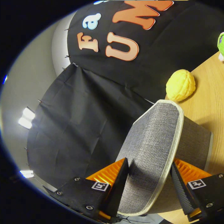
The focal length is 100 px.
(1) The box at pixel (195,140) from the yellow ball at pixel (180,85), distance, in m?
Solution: Roughly 0.286 meters
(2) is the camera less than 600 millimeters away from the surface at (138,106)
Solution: Nope
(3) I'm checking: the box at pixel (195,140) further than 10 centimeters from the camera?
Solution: Yep
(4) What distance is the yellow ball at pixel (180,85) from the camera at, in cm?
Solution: Roughly 32.1 centimeters
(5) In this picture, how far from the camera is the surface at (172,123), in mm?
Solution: Roughly 120 millimeters
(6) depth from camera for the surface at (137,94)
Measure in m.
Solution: Roughly 1.070 meters
